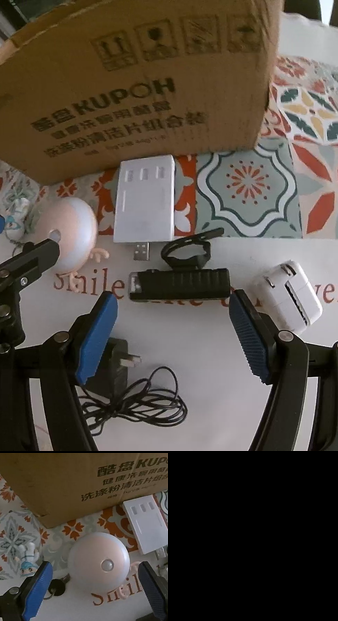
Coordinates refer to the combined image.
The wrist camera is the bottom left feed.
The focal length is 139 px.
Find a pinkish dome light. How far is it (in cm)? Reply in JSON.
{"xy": [99, 562], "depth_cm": 13.8}
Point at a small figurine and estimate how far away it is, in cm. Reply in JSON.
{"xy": [28, 556], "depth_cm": 15.2}
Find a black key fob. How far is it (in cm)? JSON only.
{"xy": [57, 587], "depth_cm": 15.6}
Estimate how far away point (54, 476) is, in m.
0.09
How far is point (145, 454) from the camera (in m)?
0.10
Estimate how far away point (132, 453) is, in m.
0.09
